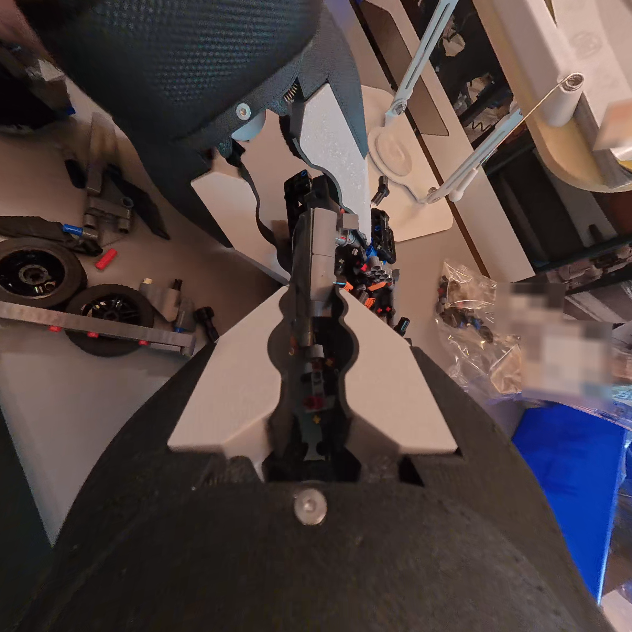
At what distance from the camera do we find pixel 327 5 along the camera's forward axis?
400 mm

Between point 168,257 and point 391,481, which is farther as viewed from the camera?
point 168,257

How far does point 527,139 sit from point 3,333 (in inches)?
54.57

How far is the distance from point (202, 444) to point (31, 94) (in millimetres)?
241

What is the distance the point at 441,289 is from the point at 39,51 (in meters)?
0.38

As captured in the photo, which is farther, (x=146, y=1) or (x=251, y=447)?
(x=251, y=447)

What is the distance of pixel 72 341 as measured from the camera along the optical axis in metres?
0.15

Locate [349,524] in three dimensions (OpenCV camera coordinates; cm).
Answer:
(0.6, 3.6, 4.7)

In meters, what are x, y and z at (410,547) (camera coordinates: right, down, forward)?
(0.015, 0.037, 0.045)

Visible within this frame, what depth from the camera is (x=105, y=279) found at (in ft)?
0.58

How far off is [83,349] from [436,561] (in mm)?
184

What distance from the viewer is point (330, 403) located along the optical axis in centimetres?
15.6

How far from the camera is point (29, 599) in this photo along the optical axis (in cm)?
11.8

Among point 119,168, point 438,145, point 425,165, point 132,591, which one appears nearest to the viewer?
point 132,591

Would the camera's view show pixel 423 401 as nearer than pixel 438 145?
Yes

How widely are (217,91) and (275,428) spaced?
76 mm

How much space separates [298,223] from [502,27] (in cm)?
23.7

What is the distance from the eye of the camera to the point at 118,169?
19.0cm

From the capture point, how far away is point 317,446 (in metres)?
0.15

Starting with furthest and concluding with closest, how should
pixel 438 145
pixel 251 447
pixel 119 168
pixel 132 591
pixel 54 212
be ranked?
1. pixel 438 145
2. pixel 119 168
3. pixel 54 212
4. pixel 251 447
5. pixel 132 591

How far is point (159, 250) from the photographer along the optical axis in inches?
7.75

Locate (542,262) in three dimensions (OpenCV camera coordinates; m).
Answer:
(0.884, -0.207, 1.090)

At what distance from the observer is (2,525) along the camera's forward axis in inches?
4.74
